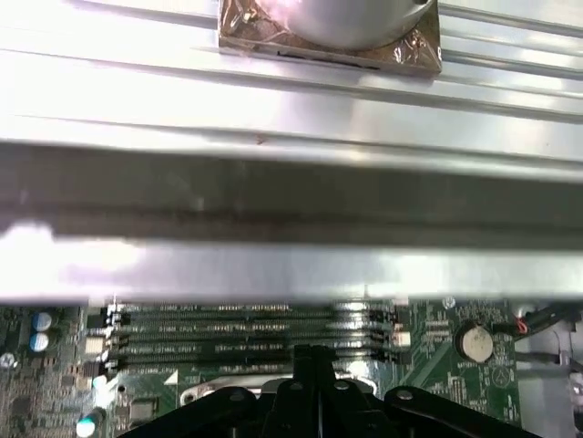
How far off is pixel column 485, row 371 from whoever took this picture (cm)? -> Looks like 21.2 cm.
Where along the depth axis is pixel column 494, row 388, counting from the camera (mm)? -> Somewhere near 211 mm.
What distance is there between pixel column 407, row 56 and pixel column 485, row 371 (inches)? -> About 8.3 in, straight-line.
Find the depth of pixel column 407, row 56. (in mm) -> I'd say 253 mm.
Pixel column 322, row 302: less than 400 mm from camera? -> yep
